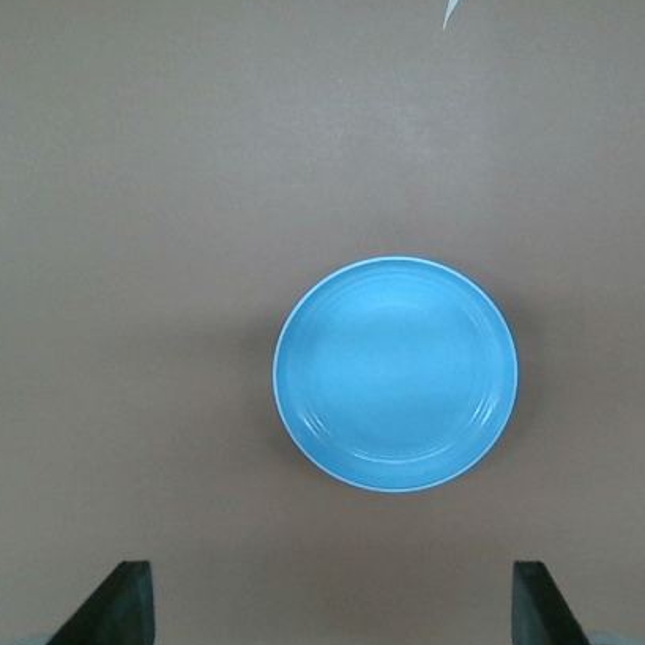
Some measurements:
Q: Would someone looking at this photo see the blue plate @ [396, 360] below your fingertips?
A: No.
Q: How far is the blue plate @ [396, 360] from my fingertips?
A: 35.2 centimeters.
